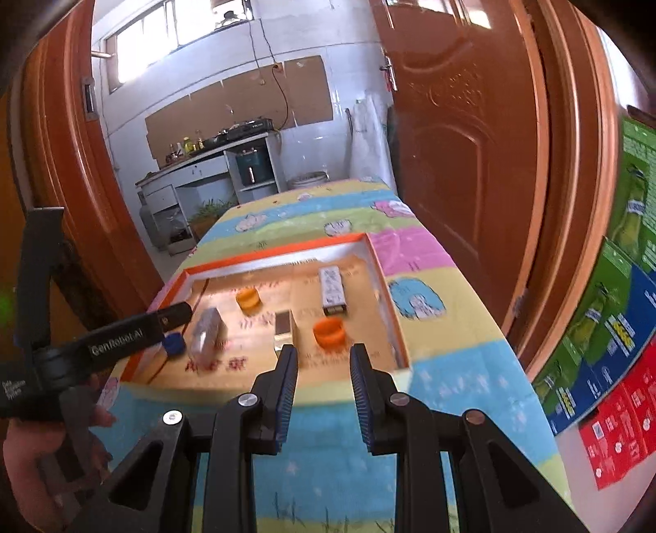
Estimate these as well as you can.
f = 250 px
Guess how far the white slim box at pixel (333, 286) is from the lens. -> Close to 29.2 centimetres.
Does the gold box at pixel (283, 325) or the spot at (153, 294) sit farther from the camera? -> The spot at (153, 294) sits farther back.
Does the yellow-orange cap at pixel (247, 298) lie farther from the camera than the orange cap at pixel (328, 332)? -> yes
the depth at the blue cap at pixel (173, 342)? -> About 25.6 centimetres.
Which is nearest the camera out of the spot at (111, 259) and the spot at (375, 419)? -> Going with the spot at (375, 419).
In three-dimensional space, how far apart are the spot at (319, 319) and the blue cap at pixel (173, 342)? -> That's roughly 17.9 centimetres.
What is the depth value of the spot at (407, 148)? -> Roughly 96.9 centimetres.
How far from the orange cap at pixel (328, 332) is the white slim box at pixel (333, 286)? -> Approximately 7.3 centimetres.
